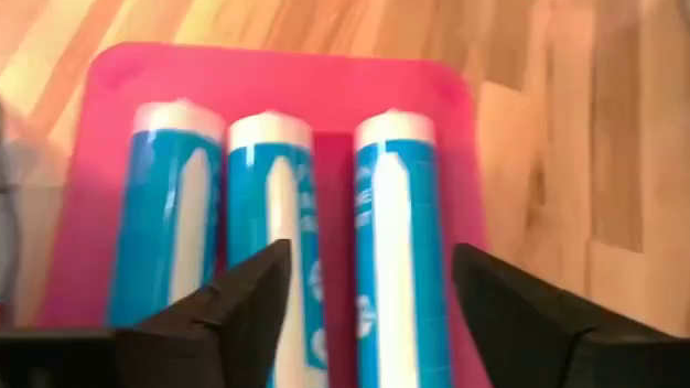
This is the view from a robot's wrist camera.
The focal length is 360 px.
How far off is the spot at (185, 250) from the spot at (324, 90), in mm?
roughly 141 mm
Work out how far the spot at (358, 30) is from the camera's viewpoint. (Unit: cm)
roughly 27.7 cm
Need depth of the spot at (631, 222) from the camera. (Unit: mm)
roughly 257 mm
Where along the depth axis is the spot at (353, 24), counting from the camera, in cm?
roughly 27.8 cm
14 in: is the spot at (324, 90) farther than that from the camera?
no
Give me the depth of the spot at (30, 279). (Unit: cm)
roughly 20.0 cm
